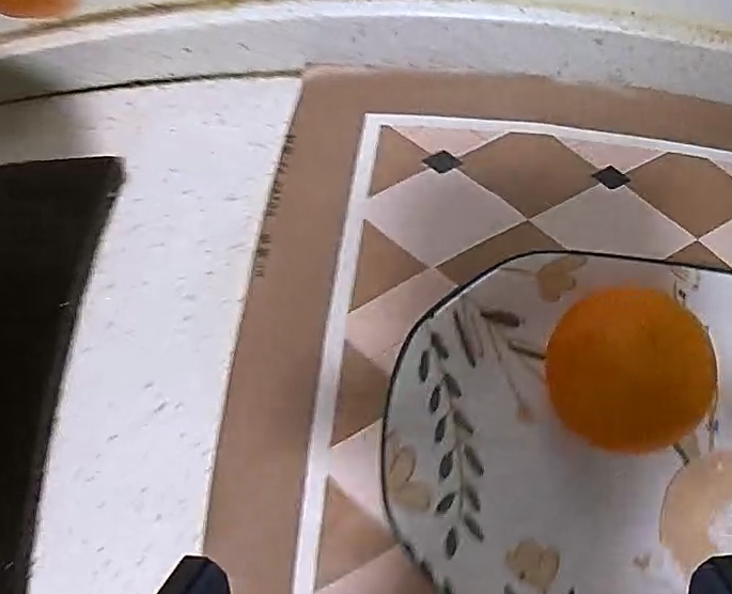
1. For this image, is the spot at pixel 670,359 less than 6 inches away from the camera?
no
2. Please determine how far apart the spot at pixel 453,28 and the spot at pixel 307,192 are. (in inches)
4.4 inches
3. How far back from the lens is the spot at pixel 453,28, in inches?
12.3 inches
